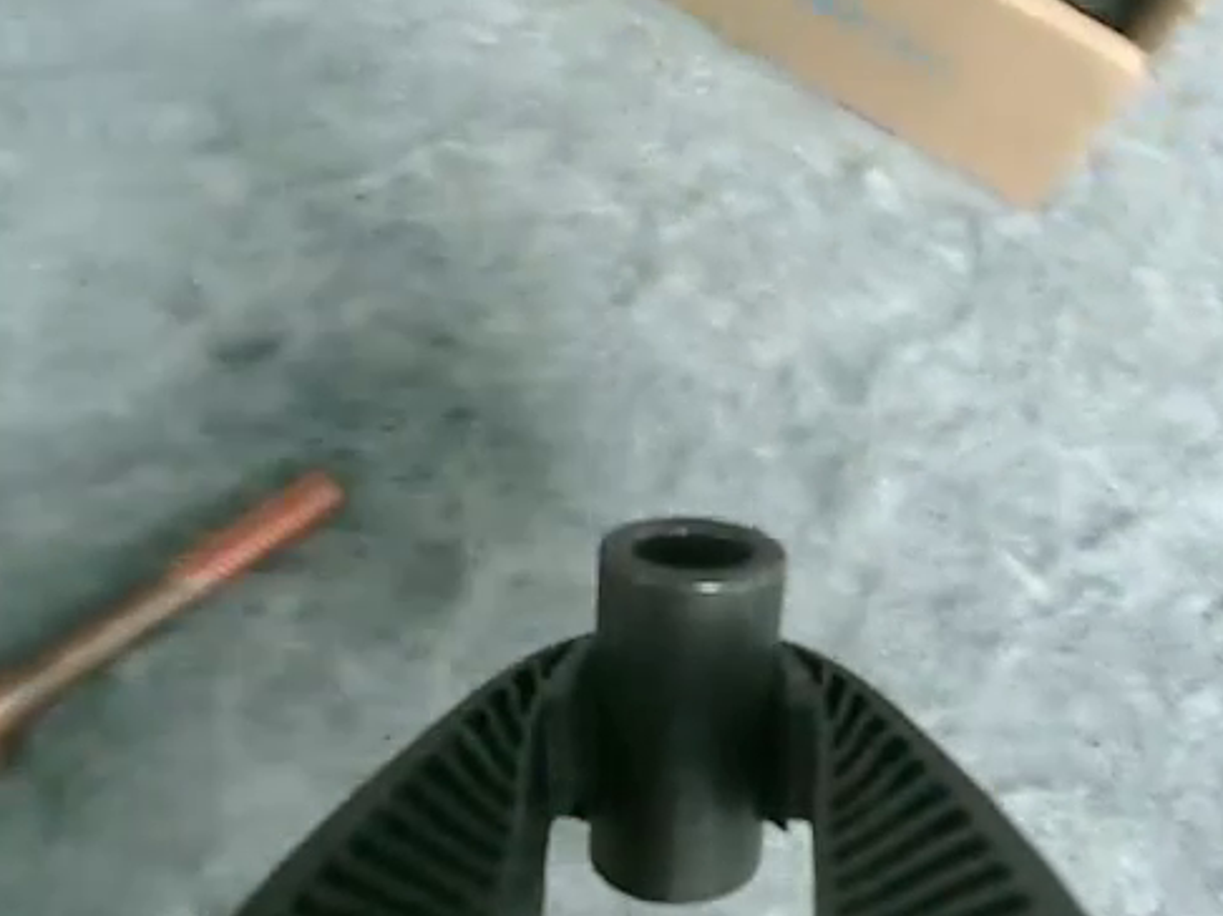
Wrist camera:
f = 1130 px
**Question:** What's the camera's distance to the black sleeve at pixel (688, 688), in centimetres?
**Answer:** 11.1 cm

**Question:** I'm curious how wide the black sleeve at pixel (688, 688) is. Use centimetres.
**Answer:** 2.2 cm

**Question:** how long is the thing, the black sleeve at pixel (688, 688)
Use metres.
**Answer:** 0.040 m

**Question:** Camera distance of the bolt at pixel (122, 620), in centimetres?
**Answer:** 19.0 cm

